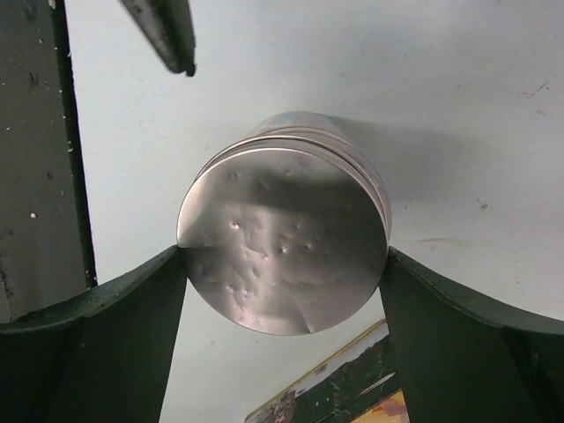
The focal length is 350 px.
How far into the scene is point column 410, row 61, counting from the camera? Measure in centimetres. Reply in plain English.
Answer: Point column 410, row 61 sits 17.9 centimetres from the camera.
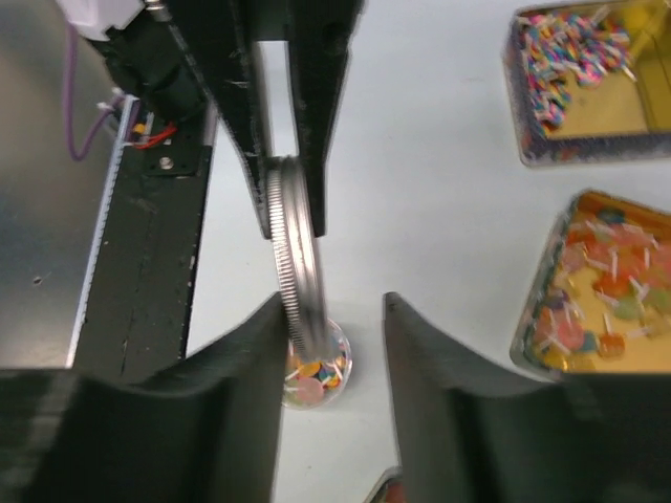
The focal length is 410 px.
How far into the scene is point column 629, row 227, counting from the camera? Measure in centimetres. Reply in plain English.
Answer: Point column 629, row 227 sits 38.6 centimetres from the camera.
